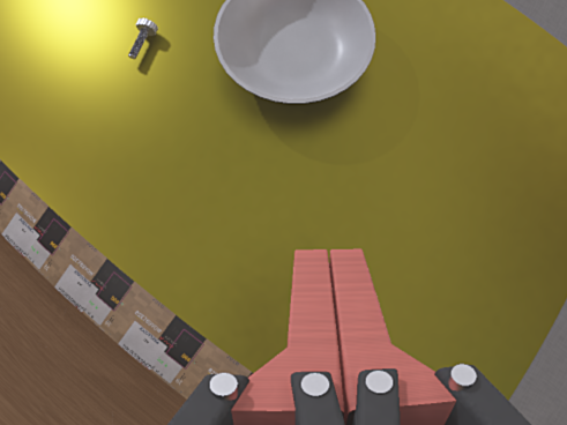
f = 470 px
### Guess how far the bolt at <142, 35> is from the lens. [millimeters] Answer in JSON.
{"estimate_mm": 360}

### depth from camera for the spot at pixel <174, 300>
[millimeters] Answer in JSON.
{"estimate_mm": 333}

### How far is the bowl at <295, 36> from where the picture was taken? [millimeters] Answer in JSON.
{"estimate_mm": 368}

